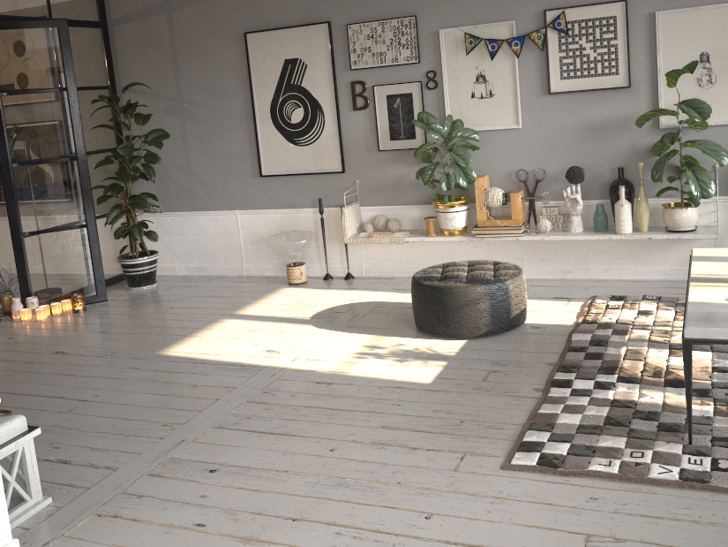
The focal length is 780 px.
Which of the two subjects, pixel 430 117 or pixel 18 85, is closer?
pixel 430 117

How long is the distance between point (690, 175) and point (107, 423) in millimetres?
3846

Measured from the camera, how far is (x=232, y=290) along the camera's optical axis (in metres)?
6.58

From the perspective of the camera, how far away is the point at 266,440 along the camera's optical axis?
12.0 feet

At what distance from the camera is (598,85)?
5467mm

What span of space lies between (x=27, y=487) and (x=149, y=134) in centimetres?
409

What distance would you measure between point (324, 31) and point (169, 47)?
1.55 m

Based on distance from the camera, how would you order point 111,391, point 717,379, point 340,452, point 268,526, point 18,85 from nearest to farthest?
point 268,526, point 340,452, point 717,379, point 111,391, point 18,85

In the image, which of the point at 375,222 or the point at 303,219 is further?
the point at 303,219

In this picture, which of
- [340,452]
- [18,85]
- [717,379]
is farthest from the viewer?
[18,85]

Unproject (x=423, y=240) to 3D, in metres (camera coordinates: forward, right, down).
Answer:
(6.01, 0.46, -0.25)

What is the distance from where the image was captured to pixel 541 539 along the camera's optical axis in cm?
268

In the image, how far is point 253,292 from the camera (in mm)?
6424

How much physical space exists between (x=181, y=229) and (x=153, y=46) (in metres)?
1.68

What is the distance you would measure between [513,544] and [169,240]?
5.38 metres

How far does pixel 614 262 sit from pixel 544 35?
1.74 m

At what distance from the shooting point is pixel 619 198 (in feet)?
17.9

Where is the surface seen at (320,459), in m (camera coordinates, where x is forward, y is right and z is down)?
(3.41, -0.18, 0.79)

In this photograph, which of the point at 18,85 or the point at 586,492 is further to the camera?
the point at 18,85

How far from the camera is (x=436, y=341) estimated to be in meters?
4.78

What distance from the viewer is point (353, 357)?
4.65 meters

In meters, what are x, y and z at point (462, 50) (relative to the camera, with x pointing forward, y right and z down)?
(5.80, 0.75, -1.69)

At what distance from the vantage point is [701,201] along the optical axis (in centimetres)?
540
